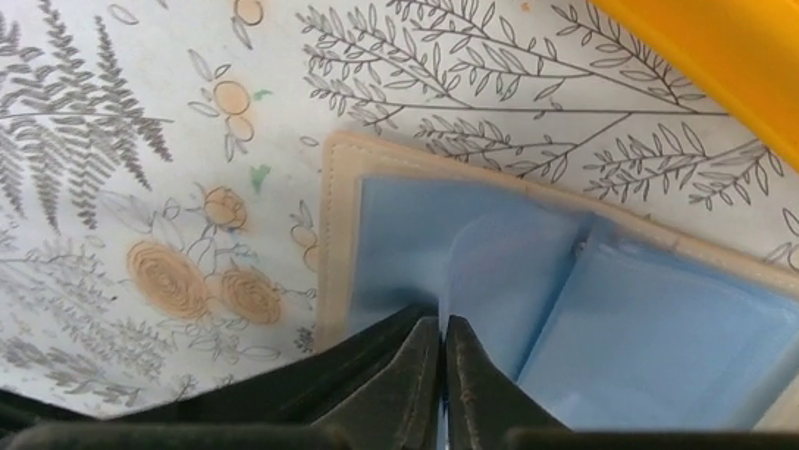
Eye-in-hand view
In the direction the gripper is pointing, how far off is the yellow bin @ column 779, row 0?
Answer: around 0.005 meters
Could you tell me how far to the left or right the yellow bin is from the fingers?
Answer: 0.052 meters to the right
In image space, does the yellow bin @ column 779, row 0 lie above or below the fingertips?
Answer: above
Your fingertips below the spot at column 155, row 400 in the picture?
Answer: no
